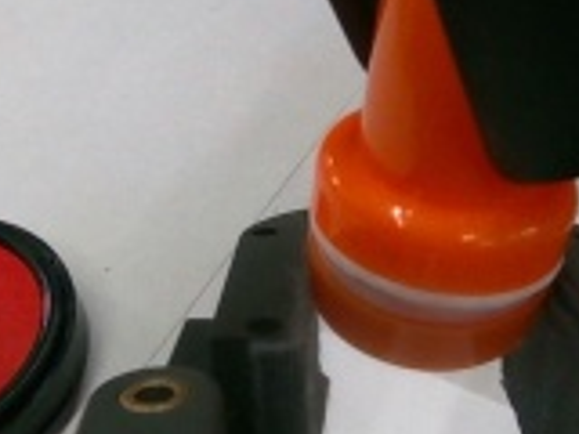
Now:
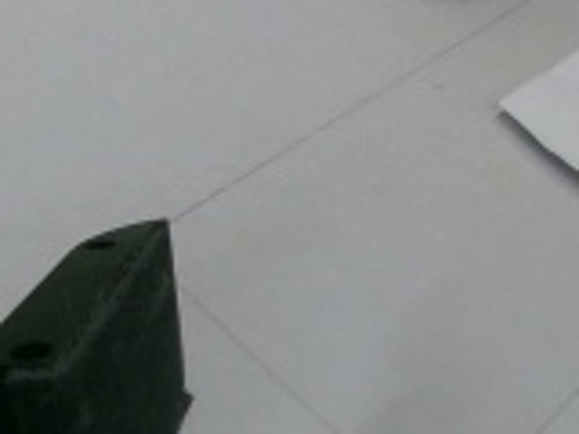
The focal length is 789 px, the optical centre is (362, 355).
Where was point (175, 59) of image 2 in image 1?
out of view
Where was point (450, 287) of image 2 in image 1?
out of view
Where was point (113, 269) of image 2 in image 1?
on the gripper
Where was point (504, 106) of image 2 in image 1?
out of view
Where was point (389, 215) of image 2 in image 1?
out of view
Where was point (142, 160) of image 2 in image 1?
out of view
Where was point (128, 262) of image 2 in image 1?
on the gripper
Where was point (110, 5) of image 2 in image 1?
out of view
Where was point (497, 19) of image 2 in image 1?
out of view
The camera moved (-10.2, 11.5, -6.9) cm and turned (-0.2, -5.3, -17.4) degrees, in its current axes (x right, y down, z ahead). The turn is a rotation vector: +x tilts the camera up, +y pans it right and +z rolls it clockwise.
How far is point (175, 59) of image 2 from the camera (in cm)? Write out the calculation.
Same point in image 1: out of view, so can't triangulate
Estimated depth: about 21.1 cm
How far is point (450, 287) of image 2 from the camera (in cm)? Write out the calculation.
Same point in image 1: out of view, so can't triangulate
Estimated depth: about 17.8 cm
